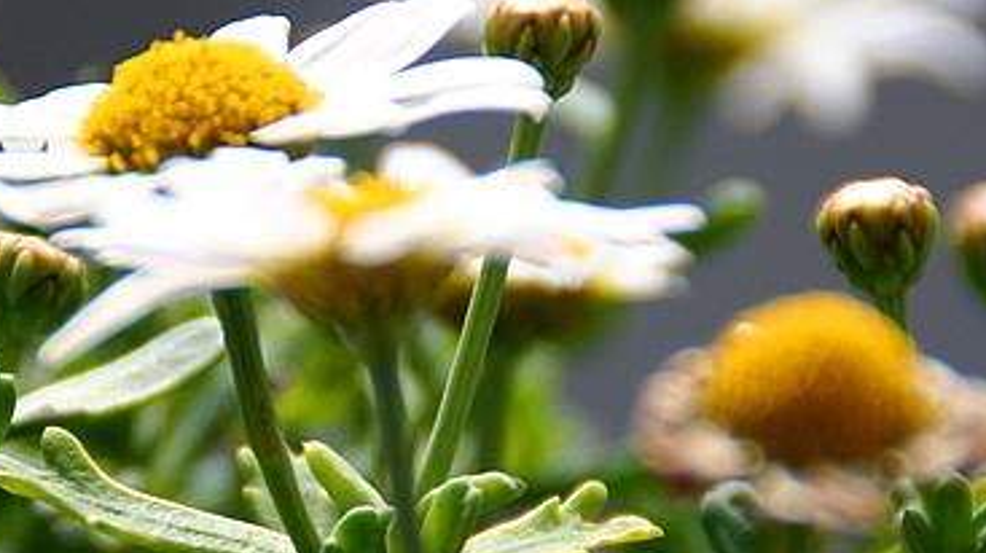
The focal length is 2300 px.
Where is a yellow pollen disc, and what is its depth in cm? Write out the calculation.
Location: (815, 382)
Endpoints: (713, 369), (928, 398)
Size in the image = √((928 − 713)² + (398 − 369)²) = 217 px
Physical size ≈ 1.4 cm
Depth = focal length × physical size ÷ size in the image = 2300 × 1.4 ÷ 217 = 14.8 cm
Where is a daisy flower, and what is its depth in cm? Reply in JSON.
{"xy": [205, 103], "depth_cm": 15.0}
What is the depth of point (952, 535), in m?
0.162
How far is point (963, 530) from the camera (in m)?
0.162
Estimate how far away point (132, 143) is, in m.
0.150
